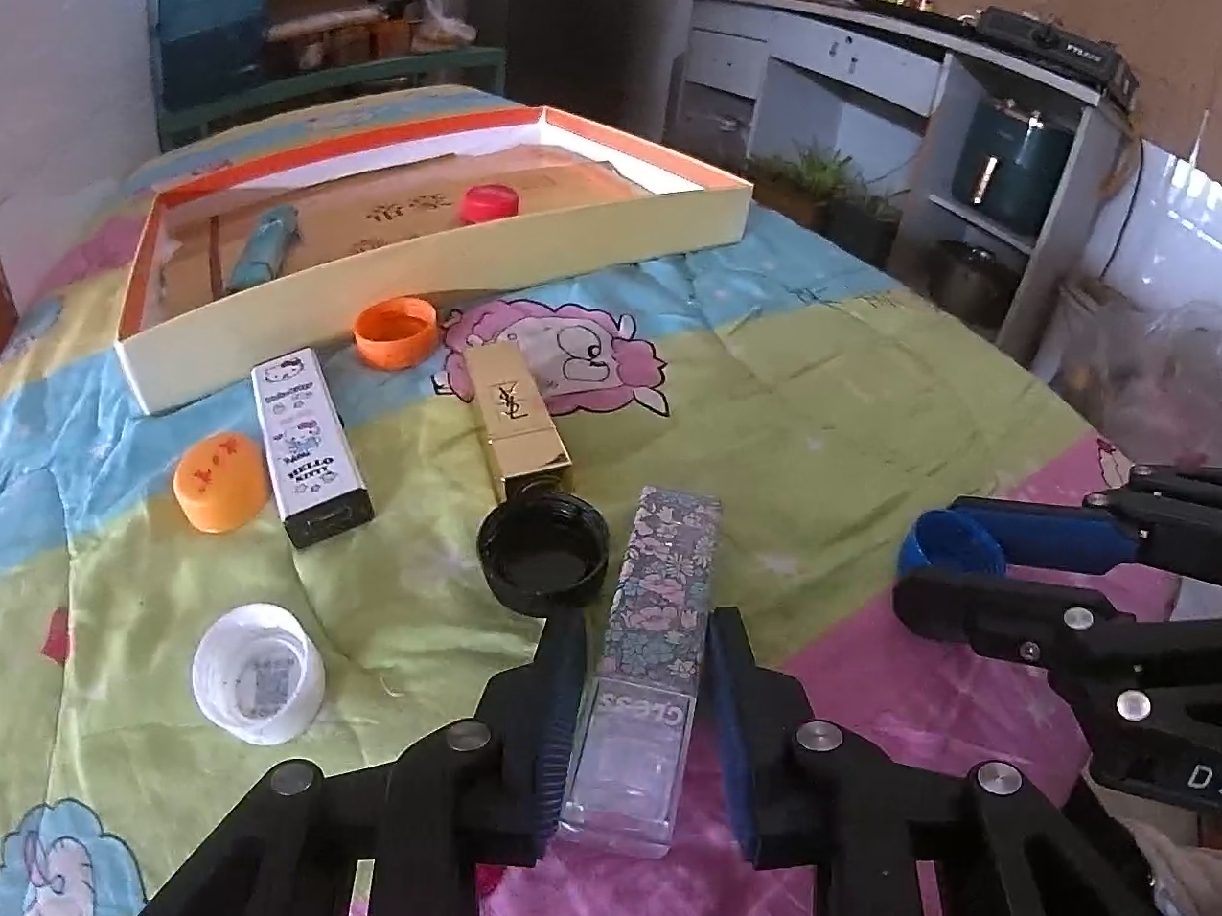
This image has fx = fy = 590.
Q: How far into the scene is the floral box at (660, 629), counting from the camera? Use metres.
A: 0.112 m
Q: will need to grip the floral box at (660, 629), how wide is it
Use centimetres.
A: 1.9 cm
